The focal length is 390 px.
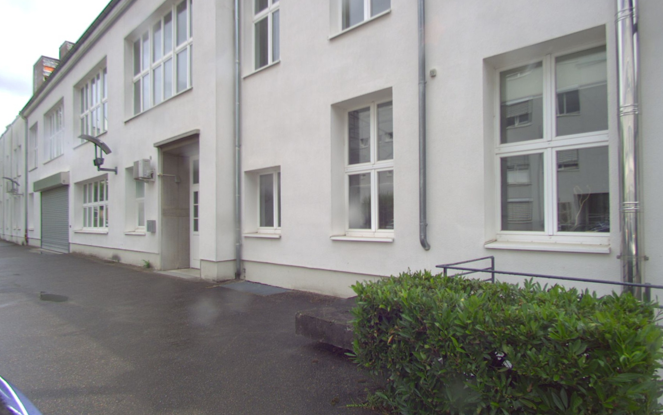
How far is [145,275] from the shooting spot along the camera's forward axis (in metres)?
10.5

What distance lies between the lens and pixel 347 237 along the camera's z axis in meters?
7.21

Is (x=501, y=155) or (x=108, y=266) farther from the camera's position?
(x=108, y=266)

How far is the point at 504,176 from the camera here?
535cm

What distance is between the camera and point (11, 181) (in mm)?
28901

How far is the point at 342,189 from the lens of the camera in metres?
7.21

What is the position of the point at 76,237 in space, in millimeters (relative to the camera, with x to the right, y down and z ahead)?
(-11183, 1281, 16770)

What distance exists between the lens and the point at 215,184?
28.6 ft

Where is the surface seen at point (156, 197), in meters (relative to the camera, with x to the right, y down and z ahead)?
(-4.96, -0.27, 10.89)

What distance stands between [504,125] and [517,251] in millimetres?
1728

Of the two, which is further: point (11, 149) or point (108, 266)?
point (11, 149)

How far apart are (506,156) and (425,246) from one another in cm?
163

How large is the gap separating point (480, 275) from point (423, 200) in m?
1.24

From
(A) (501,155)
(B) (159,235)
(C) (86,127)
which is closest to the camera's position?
(A) (501,155)

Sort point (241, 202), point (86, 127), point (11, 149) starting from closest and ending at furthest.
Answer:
point (241, 202) < point (86, 127) < point (11, 149)

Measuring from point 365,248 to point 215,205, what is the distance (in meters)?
3.91

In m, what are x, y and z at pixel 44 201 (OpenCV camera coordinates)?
(-16.20, -0.31, 21.51)

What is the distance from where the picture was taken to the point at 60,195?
18955 mm

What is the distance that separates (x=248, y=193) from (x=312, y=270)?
107 inches

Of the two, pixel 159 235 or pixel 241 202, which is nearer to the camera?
pixel 241 202

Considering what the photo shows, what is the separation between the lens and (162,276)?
1043 centimetres

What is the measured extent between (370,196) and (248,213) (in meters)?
2.93

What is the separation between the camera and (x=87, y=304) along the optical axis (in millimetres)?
16677
